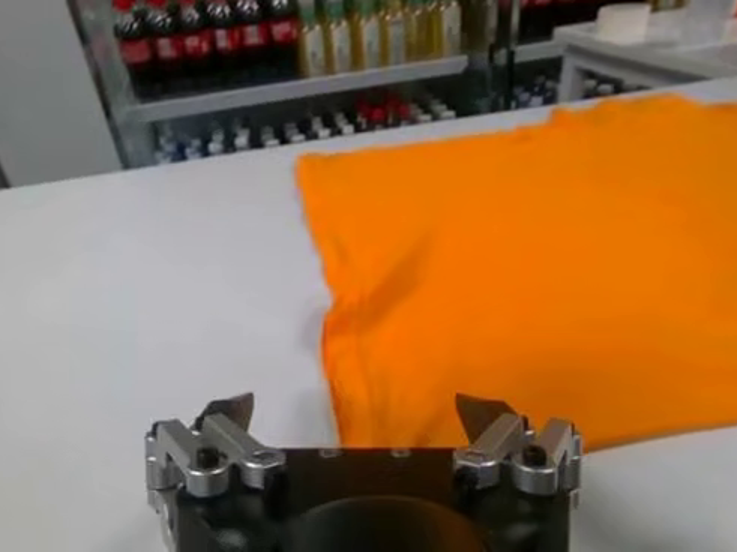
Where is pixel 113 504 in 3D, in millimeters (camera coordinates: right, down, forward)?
(-124, 112, 228)

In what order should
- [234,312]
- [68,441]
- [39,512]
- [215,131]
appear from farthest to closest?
[215,131] → [234,312] → [68,441] → [39,512]

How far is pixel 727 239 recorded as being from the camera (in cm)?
38.6

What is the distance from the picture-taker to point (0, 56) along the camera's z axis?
4.950 feet

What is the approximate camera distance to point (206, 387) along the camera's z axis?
0.950ft

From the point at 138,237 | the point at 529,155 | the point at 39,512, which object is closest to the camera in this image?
the point at 39,512

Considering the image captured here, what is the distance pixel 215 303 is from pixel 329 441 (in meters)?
0.157

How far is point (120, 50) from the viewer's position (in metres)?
1.130

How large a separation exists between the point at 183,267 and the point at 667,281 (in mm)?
359

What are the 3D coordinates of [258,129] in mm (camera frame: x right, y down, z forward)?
(-324, -429, 1436)

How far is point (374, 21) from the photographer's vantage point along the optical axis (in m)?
1.235

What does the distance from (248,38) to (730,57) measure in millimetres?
951

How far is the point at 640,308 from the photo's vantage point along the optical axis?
324mm

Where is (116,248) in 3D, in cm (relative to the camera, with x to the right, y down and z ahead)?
(-23.5, -2.6, 44.1)

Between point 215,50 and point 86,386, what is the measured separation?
42.67 inches

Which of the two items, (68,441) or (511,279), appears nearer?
(68,441)

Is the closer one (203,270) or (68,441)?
(68,441)

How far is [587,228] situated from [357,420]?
10.29 inches

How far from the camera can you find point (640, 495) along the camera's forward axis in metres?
0.224

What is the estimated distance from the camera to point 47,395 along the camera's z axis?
29.1 centimetres

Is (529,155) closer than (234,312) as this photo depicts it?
No

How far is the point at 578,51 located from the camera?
1.167 m

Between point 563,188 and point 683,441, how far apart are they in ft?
0.914
